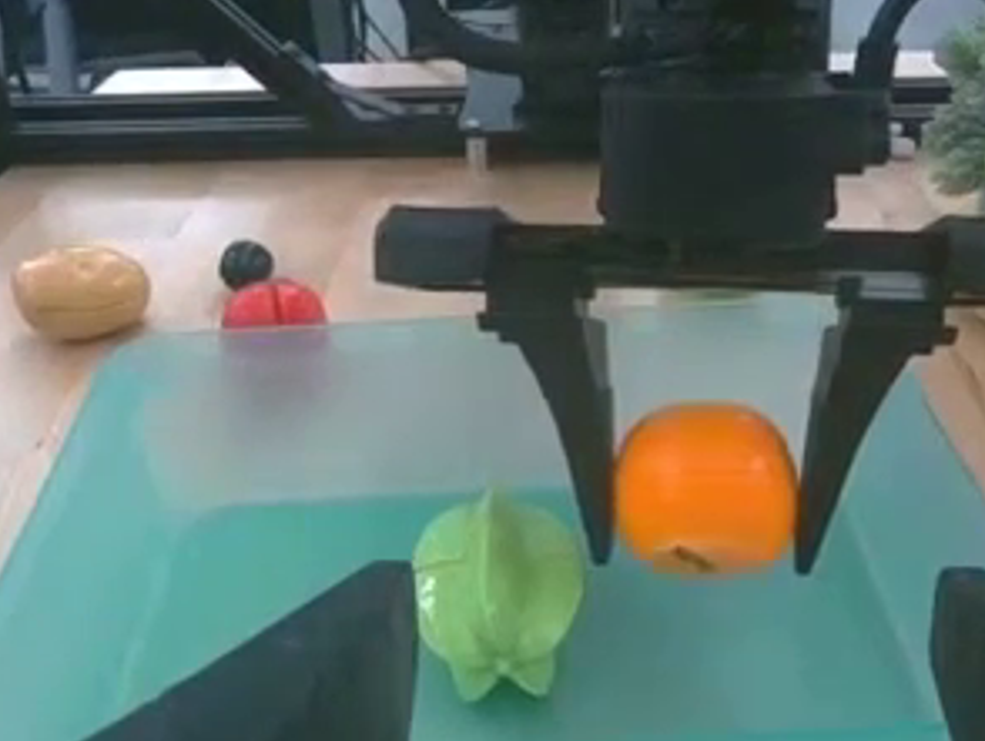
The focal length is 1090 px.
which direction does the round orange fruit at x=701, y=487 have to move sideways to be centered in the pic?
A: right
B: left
B: left
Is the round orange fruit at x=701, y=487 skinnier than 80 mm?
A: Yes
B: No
A: Yes
